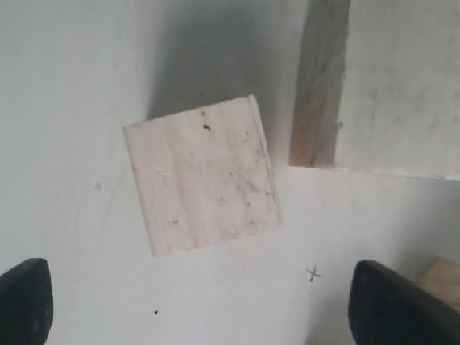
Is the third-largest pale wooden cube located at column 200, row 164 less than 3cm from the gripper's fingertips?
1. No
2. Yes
1

